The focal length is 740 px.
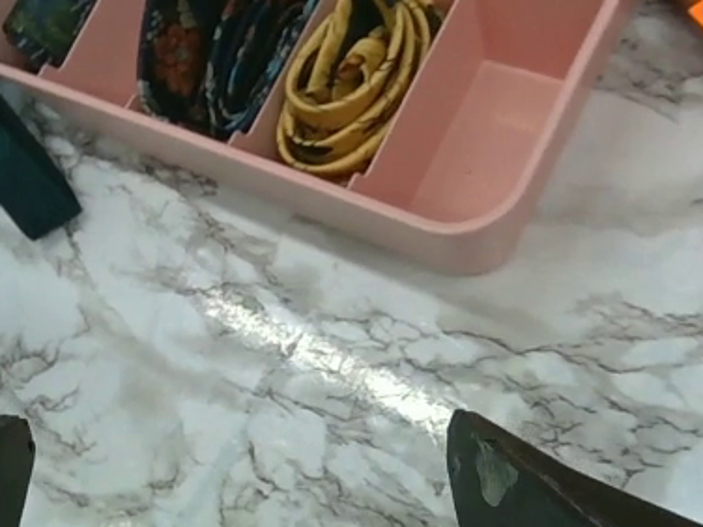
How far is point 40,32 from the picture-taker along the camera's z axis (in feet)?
1.216

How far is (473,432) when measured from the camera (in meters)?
0.132

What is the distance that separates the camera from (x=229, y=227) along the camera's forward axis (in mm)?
396

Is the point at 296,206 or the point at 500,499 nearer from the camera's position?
the point at 500,499

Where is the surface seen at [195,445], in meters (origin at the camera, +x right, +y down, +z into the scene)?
(-0.079, 0.092, 0.360)

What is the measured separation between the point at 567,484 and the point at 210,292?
0.303m

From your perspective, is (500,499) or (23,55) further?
(23,55)

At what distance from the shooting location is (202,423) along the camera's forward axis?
1.191ft

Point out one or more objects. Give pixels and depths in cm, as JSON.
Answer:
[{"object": "tray", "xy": [485, 236], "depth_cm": 28.8}]

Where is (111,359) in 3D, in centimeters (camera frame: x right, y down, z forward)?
(-13.1, 5.2, 38.7)

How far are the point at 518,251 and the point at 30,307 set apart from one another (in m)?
0.272

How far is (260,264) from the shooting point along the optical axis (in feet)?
1.261

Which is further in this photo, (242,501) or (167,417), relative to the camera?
(167,417)

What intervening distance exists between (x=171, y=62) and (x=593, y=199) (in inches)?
8.05

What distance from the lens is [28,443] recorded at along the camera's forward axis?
0.142 meters

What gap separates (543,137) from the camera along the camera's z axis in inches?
11.06

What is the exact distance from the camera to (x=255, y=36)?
36.2 centimetres

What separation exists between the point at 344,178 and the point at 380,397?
0.103 metres
